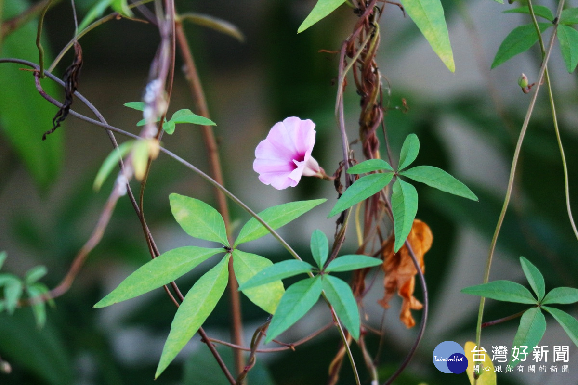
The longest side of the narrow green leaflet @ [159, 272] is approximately 5cm.
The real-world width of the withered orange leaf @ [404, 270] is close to 2cm.
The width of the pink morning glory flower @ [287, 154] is 3cm.
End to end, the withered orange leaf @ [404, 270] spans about 4cm.
